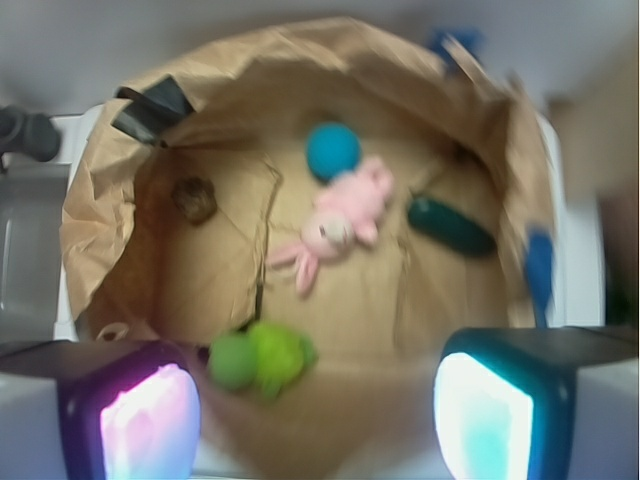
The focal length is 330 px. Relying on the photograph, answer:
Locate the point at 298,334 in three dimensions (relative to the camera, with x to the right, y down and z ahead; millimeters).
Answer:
(-4, 64, 237)

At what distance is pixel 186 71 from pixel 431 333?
0.237 metres

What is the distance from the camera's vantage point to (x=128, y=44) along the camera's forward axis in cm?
21.6

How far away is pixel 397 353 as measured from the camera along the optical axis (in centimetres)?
24.4

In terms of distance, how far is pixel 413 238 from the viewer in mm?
253

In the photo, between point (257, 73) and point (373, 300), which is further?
point (373, 300)

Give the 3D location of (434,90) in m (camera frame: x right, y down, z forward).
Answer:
(0.077, -0.091, 0.190)

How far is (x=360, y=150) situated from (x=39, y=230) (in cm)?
28.8

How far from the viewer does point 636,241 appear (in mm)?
255

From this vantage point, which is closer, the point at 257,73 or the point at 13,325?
the point at 257,73

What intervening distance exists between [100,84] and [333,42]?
0.641 ft

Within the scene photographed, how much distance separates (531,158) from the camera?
0.506 feet

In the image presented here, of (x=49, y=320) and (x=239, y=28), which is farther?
(x=49, y=320)

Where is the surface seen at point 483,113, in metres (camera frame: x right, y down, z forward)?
(0.105, -0.077, 0.187)

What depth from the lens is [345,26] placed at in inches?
6.97

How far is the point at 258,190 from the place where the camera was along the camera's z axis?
0.260m

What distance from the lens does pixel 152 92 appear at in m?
0.159

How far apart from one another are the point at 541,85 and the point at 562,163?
0.220ft

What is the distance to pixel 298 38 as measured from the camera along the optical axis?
0.593 feet

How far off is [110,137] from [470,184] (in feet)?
0.800

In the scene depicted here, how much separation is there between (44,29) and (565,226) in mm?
417
